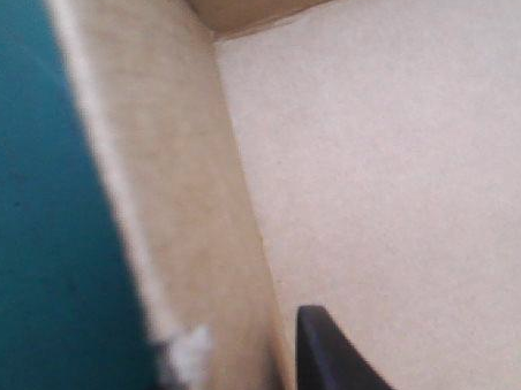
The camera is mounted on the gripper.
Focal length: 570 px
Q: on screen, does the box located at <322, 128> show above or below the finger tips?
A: above
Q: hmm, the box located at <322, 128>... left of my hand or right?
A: right
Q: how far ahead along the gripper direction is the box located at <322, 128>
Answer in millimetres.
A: 56
